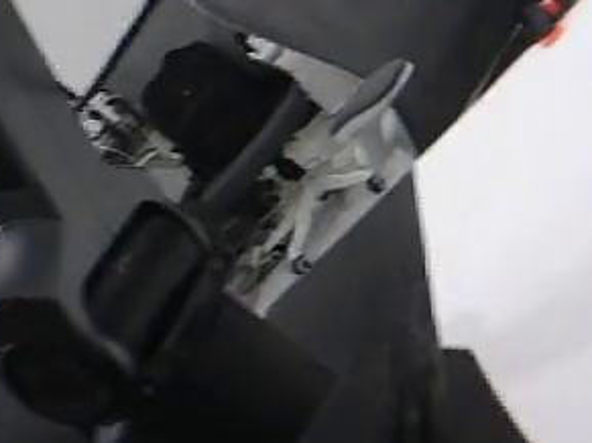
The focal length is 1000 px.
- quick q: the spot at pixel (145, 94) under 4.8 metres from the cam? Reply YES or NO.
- YES
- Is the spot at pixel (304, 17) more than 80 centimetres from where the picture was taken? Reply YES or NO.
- YES
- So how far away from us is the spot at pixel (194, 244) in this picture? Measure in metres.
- I'd say 0.45 metres.
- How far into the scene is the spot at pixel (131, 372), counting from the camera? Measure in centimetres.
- 41 centimetres.
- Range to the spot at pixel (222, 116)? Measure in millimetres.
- 3207 millimetres.
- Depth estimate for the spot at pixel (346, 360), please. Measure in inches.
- 21 inches from the camera.
